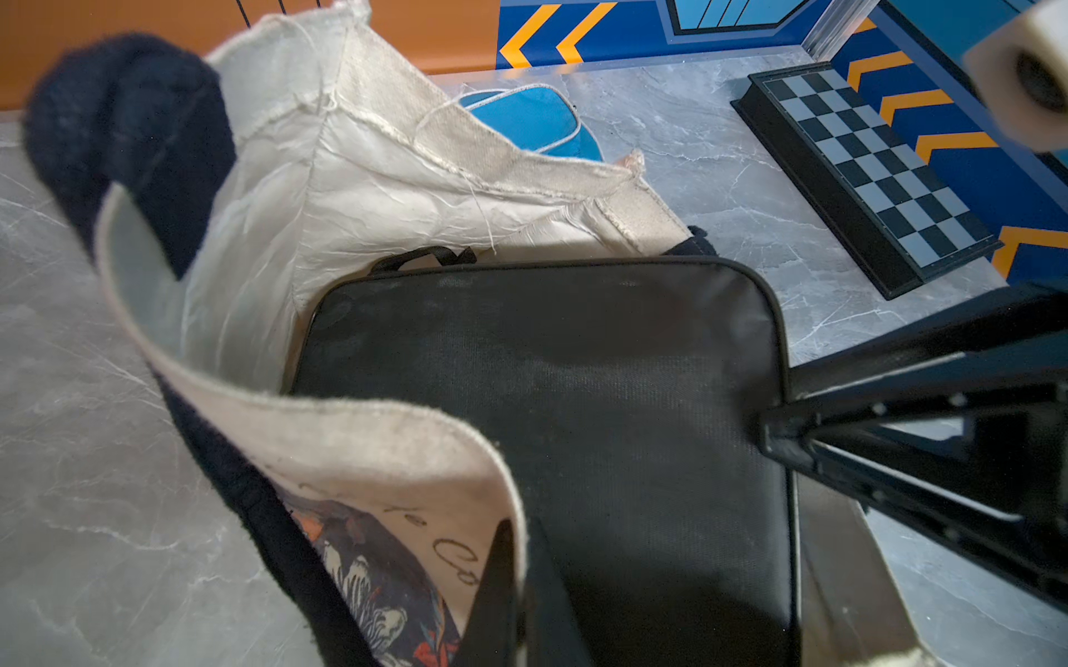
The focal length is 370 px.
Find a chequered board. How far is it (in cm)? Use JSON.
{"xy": [932, 225], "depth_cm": 44.1}
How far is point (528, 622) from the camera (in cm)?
6.4
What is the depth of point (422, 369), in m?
0.17
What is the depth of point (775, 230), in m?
0.45
